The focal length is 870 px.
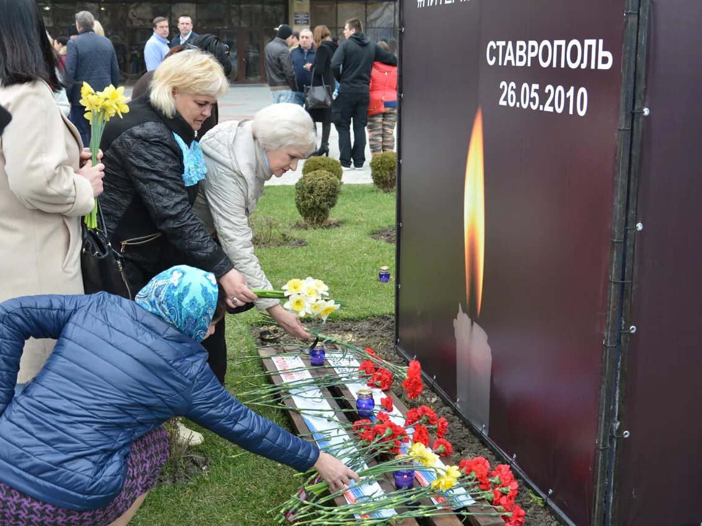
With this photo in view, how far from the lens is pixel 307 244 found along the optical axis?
7.98 meters

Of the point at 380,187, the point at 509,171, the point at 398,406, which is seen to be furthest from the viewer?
the point at 380,187

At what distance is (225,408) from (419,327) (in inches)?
83.0

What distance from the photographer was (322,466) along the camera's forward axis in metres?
2.84

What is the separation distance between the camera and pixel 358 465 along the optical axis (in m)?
3.40

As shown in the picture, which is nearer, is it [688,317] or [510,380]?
[688,317]

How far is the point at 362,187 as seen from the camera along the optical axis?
11.0 m

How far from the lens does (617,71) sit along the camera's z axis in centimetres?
257

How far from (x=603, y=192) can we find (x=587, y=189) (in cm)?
11

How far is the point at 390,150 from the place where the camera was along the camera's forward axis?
468 inches

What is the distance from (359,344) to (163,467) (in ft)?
6.06

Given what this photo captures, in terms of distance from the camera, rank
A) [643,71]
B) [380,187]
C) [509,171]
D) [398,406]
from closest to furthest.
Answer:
[643,71]
[509,171]
[398,406]
[380,187]

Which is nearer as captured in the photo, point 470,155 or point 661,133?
point 661,133

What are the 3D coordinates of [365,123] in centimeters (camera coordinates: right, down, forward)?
(20, -193, 1202)

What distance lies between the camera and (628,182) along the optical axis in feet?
8.47

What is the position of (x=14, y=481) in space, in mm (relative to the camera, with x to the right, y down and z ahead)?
(-920, 599, 2386)

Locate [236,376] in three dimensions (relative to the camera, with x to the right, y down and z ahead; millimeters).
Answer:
(-614, 610, 4688)

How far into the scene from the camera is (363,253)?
24.9ft

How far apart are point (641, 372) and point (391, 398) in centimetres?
160

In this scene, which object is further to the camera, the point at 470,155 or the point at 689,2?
the point at 470,155

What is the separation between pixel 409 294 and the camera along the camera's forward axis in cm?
468

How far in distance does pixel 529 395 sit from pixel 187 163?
1.60 meters

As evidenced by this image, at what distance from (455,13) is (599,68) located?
126 centimetres
